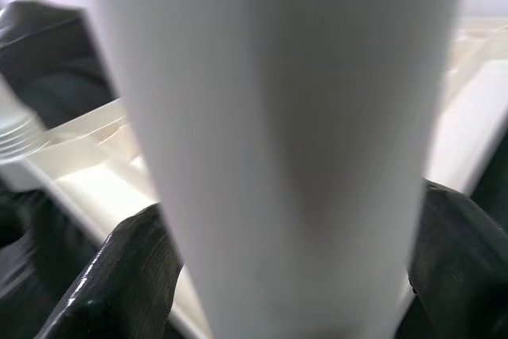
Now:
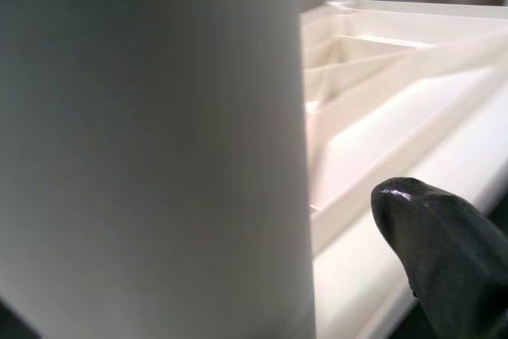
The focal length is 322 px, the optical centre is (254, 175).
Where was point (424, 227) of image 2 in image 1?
on the gripper
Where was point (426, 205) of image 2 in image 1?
on the gripper
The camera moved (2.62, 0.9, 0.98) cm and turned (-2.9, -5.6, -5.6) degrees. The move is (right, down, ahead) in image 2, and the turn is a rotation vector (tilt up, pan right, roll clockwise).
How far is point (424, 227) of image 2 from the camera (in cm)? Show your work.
In image 1: it moves with the camera, so can't triangulate
Depth by eye ≈ 7.4 cm
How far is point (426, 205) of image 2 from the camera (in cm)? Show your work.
In image 1: it moves with the camera, so can't triangulate
Depth by eye ≈ 7.5 cm
